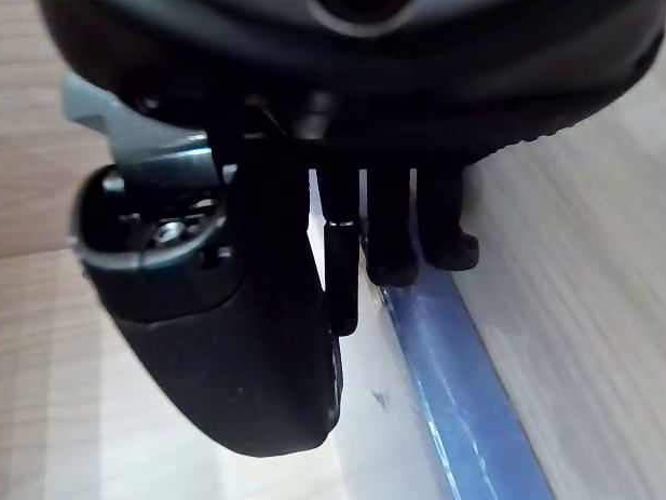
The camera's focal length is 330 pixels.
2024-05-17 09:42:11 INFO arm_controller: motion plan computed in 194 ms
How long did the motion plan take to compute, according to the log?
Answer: 194 ms
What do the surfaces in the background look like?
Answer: They are pale, with a light wood-grain look.
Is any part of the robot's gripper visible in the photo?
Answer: Yes, it is
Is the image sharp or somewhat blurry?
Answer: Somewhat blurry
How far would I have to move to get from the point @ (466, 401) to the spot at pixel (231, 427) in a straight line in cm? Just the number.
Answer: 9.9
please estimate depth for the point @ (466, 401)
Use cm. Just the number.
Answer: 12.9
